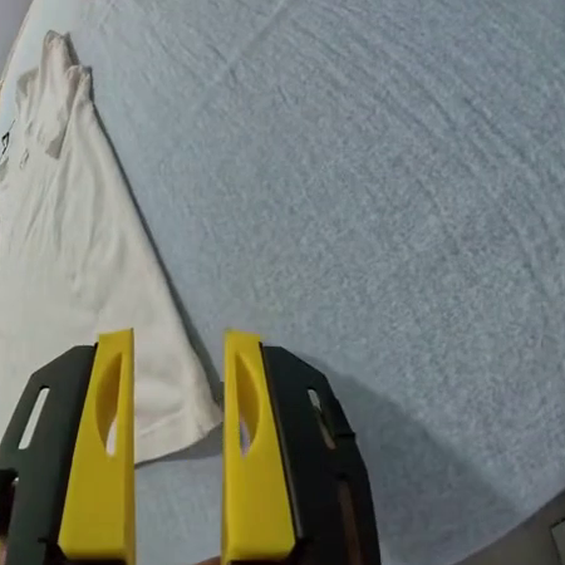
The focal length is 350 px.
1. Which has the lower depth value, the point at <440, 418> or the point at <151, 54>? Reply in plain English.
The point at <440, 418>, it seems.
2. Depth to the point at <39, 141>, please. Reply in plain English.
Somewhere near 495 millimeters.
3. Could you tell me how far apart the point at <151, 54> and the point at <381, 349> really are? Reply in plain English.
I'd say 363 millimeters.
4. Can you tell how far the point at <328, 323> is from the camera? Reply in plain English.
Somewhere near 194 millimeters.
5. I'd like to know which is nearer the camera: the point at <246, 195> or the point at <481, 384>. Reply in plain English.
Should be the point at <481, 384>.
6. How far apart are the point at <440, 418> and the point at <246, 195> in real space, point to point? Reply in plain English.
It's about 175 millimeters.
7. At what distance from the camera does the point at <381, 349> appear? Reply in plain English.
Depth: 176 millimeters.
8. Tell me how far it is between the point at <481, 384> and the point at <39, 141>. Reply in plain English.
My estimate is 677 millimeters.
